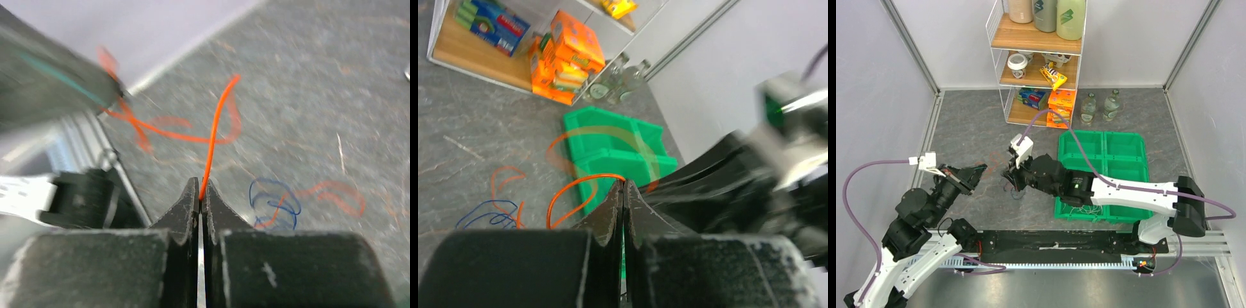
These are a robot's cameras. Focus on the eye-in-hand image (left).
From the look of it, the spot at pixel [146, 214] is 42.8 centimeters from the camera.
From the look of it, the spot at pixel [221, 142] is 45.2 centimeters from the camera.
From the look of it, the spot at pixel [73, 138] is 54.4 centimeters from the camera.
From the look of it, the spot at pixel [264, 148] is 42.7 centimeters from the camera.
From the look of it, the spot at pixel [126, 182] is 46.4 centimeters from the camera.
From the look of it, the spot at pixel [337, 198] is 36.6 centimeters from the camera.
The direct distance between the spot at pixel [221, 142] and the spot at pixel [295, 23] works out to 31.4 centimeters.
